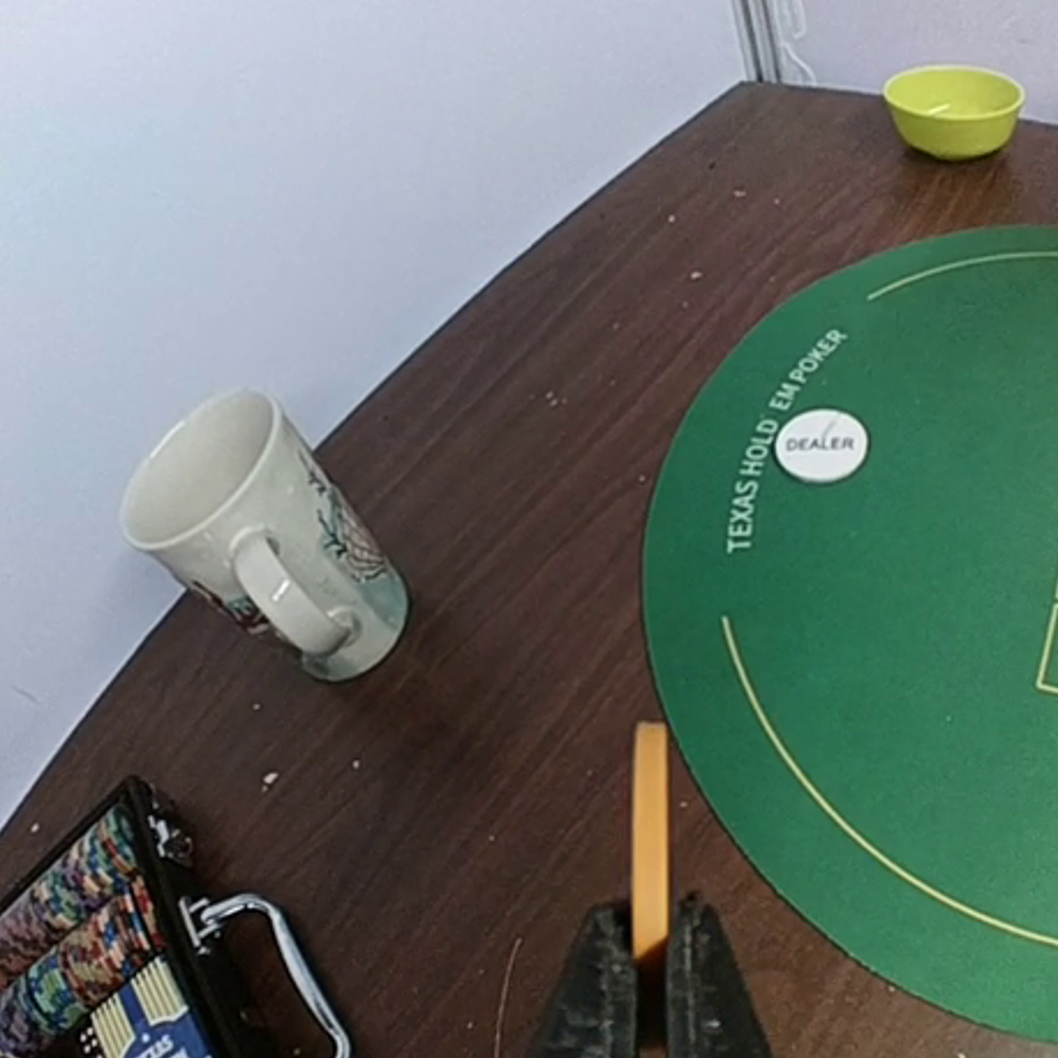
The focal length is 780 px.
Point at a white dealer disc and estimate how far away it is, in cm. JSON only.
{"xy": [821, 446], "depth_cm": 38.9}
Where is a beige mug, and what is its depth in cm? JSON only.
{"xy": [255, 525], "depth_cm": 28.7}
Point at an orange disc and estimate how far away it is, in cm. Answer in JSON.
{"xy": [650, 821], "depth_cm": 9.3}
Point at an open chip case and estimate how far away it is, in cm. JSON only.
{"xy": [93, 943], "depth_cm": 27.5}
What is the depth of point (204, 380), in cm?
43.4
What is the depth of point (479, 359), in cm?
51.7
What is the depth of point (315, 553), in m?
0.320
